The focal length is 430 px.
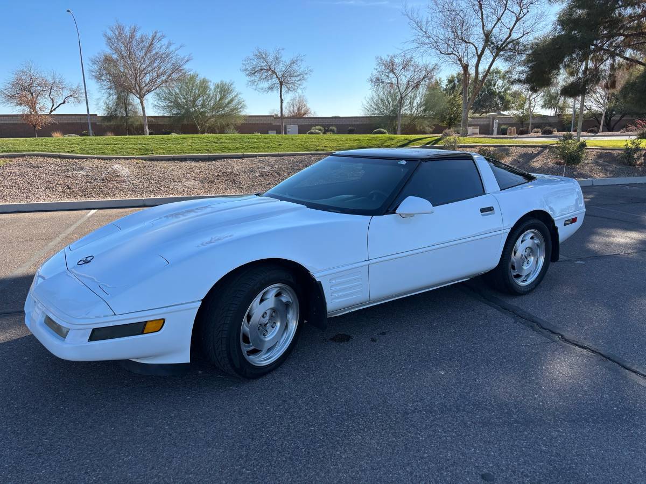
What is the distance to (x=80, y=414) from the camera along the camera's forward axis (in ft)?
7.77

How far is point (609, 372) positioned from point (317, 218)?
2.16 m

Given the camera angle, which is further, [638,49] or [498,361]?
[638,49]

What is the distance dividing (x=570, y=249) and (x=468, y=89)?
21951 mm

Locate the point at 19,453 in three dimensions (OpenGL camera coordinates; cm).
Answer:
(-145, -101, -207)

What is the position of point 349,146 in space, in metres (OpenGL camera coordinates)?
(0.98, 3.55, -16.05)

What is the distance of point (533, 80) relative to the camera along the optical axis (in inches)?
642

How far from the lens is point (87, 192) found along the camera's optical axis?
9.83m

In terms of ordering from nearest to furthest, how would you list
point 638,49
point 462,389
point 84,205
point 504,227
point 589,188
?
point 462,389 < point 504,227 < point 84,205 < point 589,188 < point 638,49

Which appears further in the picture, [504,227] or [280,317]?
[504,227]

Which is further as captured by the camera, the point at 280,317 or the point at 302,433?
the point at 280,317

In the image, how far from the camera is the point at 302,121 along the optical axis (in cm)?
4519

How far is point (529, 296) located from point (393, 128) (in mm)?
37468

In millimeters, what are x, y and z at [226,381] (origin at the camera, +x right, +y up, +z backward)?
(-599, -867, -2709)

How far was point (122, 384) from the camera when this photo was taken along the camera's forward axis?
8.71ft

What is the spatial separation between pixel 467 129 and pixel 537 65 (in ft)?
29.5

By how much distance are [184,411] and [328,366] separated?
0.94 meters

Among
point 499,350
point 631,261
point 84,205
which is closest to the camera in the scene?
point 499,350

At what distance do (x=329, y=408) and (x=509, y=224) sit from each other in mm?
2396

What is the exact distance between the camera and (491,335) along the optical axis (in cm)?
333

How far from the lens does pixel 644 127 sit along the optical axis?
17.3 meters

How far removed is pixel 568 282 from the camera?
450cm

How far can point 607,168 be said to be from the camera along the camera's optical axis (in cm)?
1392
